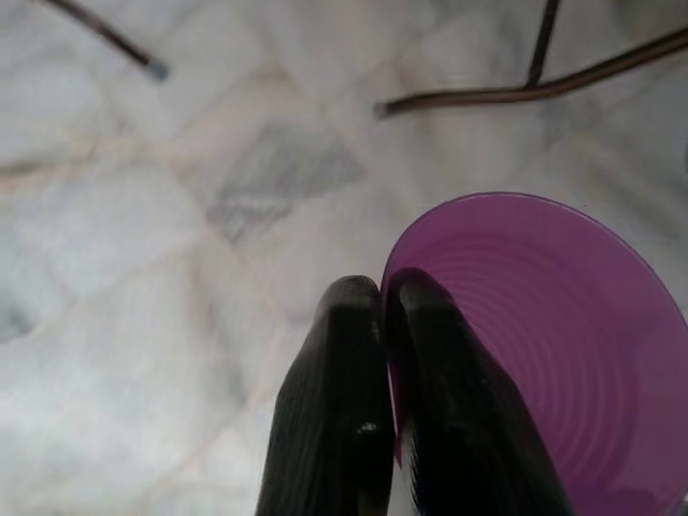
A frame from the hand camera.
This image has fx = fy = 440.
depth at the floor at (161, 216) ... 67.9 cm
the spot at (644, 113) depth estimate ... 80.5 cm
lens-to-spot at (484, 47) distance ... 79.7 cm
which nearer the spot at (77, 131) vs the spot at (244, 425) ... the spot at (244, 425)
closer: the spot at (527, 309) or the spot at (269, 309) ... the spot at (527, 309)
